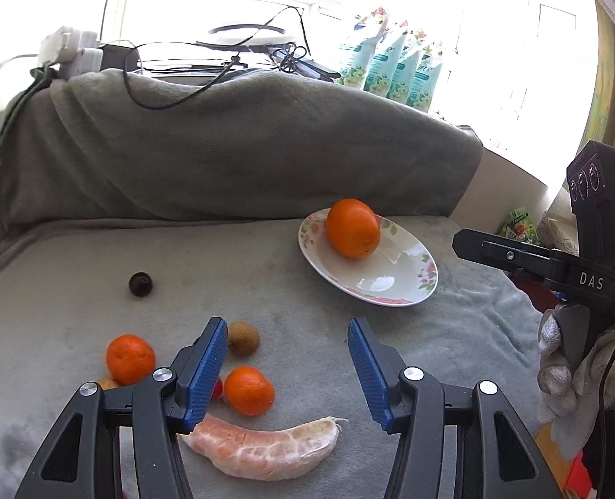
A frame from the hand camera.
Prompt: the depth at the peeled pomelo segment at (265, 449)?
[1] 0.231 meters
[2] 0.130 meters
Response: [2]

Prompt: What distance is the brown kiwi at (244, 337) from the camera at?
[1] 0.092 meters
[2] 0.196 meters
Response: [2]

Prompt: Calculate the distance from the small dark fruit at (140, 284) to the peeled pomelo segment at (265, 449).
[1] 0.181 meters
[2] 0.085 meters
[3] 0.039 meters
[4] 0.018 meters
Response: [1]

Prompt: How far away from the viewer does point (450, 120) sit?
[1] 1.275 meters
[2] 2.664 meters
Response: [1]

Prompt: From where this photo was taken, how far away is the small dark fruit at (140, 284)?
[1] 0.067 meters
[2] 0.214 meters
[3] 0.383 meters
[4] 0.120 meters
Response: [2]

